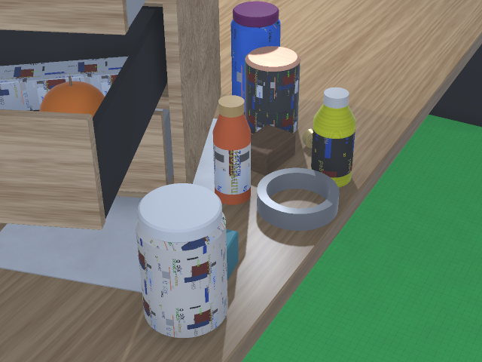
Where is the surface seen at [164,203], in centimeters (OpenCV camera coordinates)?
(-7.1, 2.1, 71.9)

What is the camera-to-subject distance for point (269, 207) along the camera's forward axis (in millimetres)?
905

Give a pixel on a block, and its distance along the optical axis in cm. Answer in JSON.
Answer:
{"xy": [271, 148], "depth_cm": 99.3}

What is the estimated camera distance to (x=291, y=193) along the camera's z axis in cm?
96.8

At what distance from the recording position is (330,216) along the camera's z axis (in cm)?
91.2

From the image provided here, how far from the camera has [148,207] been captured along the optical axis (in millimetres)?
713

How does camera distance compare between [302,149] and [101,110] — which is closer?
[101,110]

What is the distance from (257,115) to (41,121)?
47.8 centimetres

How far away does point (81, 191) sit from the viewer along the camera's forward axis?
0.650m

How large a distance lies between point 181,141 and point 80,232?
0.157m

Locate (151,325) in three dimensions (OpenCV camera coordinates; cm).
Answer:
(-8.8, 14.1, 76.3)

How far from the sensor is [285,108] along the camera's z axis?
1049 millimetres

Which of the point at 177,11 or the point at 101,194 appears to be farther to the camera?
the point at 177,11

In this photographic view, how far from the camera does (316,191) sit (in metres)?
0.967

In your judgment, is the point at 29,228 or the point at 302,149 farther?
the point at 302,149

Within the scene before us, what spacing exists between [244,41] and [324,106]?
0.194 metres

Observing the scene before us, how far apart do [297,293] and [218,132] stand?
92.5cm

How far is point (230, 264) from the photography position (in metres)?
0.830
